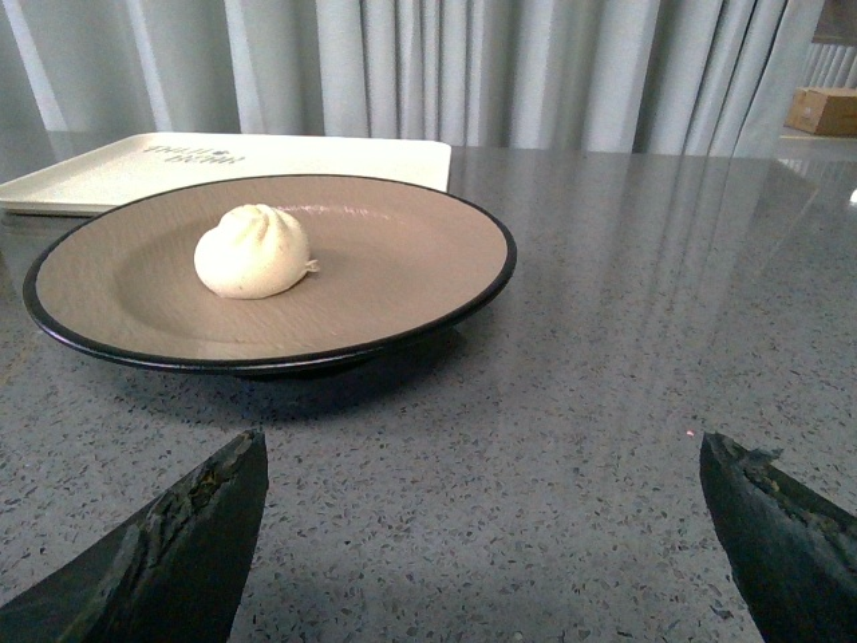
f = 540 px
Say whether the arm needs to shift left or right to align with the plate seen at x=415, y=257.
left
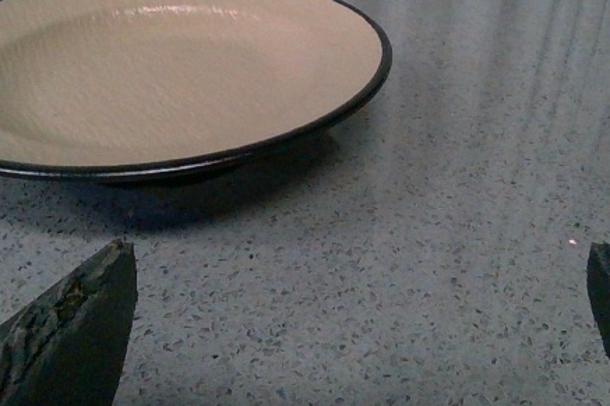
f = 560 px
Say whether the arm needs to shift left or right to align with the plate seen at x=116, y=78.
left
